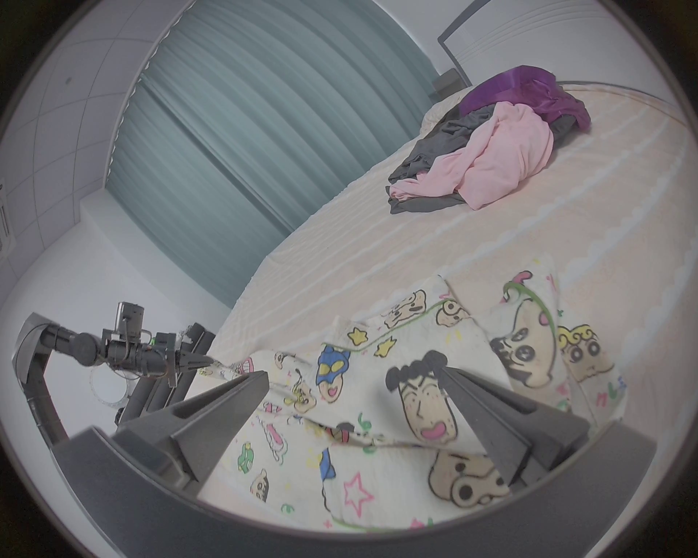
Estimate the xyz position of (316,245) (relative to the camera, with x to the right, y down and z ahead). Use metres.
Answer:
(-0.106, -0.114, 0.635)

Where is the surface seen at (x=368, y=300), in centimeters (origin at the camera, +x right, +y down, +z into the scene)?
(2.8, 2.9, 25.0)

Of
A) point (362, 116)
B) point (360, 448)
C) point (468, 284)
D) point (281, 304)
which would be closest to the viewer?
point (360, 448)

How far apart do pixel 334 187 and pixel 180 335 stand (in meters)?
2.430

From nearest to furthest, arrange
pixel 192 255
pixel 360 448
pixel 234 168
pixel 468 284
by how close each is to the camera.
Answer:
1. pixel 360 448
2. pixel 468 284
3. pixel 234 168
4. pixel 192 255

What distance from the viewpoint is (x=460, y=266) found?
0.183 meters

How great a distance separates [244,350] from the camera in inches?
17.68

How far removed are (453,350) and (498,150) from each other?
26.1cm

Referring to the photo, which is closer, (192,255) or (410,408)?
(410,408)

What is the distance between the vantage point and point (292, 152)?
1249 mm

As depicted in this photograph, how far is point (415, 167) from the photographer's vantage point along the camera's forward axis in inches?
13.76

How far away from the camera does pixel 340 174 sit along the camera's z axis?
4.422 ft

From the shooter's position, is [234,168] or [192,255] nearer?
[234,168]

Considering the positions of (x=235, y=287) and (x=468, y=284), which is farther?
(x=235, y=287)

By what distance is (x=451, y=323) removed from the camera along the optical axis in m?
0.133

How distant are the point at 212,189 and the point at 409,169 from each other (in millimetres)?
1788

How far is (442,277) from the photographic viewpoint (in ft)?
0.627

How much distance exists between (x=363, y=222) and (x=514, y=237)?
1.175 feet

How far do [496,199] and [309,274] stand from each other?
42.7 centimetres

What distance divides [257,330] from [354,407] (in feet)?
1.423

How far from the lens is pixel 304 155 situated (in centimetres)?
126.6

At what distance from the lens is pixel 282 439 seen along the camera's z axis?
16.3 centimetres

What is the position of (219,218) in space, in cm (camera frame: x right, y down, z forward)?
(-123.7, -58.2, 154.8)
